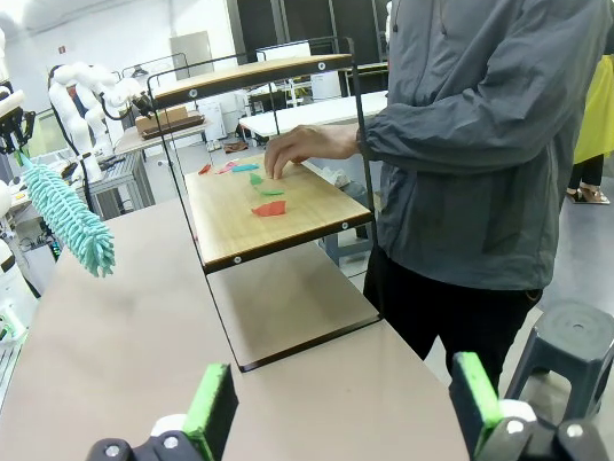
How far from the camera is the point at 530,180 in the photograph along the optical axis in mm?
507

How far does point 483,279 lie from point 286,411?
364 millimetres

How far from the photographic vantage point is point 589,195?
8.096ft

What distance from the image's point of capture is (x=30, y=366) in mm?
562

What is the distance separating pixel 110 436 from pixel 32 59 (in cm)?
642.9

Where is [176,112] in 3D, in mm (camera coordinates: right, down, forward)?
(-863, -780, 2571)

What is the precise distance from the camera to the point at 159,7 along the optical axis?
18.127 ft

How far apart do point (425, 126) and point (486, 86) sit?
92 mm

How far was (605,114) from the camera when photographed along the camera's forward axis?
1.97 meters

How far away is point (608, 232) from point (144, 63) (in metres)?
6.28

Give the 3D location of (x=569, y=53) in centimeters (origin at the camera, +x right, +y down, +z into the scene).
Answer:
(29.0, -20.3, 36.5)

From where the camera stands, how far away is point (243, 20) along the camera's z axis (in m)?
6.43

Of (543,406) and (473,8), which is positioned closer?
(473,8)

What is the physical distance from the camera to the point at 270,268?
724 mm

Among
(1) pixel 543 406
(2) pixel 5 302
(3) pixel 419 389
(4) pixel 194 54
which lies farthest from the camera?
(4) pixel 194 54

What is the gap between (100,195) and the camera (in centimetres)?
243.5

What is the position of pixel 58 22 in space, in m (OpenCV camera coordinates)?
(-3.675, -3.090, 4.761)

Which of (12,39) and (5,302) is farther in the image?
(12,39)

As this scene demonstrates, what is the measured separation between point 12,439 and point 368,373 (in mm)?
504

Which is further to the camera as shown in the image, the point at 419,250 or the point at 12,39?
the point at 12,39

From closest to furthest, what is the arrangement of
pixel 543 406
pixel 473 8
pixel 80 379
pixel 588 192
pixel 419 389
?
pixel 419 389 → pixel 473 8 → pixel 80 379 → pixel 543 406 → pixel 588 192

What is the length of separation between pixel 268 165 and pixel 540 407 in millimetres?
1161

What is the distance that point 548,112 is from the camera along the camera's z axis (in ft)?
1.31
